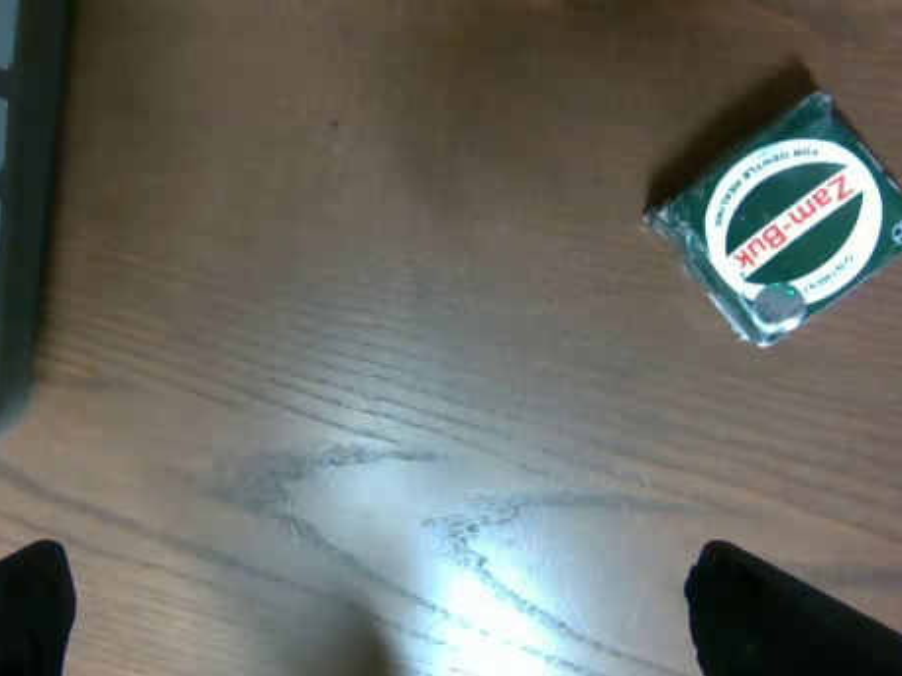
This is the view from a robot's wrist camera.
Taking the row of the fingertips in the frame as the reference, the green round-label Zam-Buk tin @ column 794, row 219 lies above it.
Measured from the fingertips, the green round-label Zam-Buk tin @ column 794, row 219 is 20.3 centimeters away.
